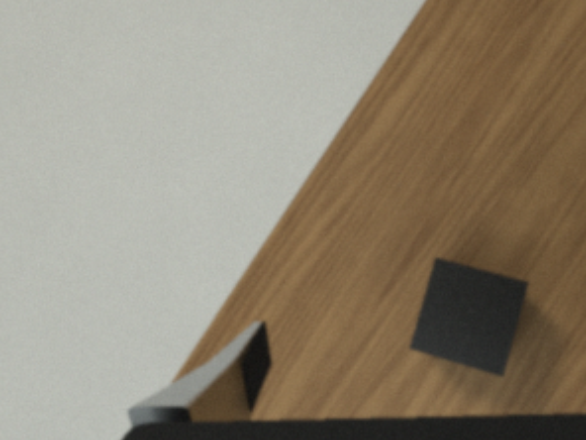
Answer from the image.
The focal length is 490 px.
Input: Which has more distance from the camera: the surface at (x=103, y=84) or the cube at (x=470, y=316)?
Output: the surface at (x=103, y=84)
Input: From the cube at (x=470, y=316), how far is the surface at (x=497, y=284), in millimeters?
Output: 20 mm
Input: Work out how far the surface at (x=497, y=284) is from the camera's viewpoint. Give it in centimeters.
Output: 21.4 cm
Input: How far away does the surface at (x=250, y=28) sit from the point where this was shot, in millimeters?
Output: 352 mm
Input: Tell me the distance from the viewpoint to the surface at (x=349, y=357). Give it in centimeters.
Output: 28.0 cm
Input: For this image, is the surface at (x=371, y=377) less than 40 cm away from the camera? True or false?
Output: true
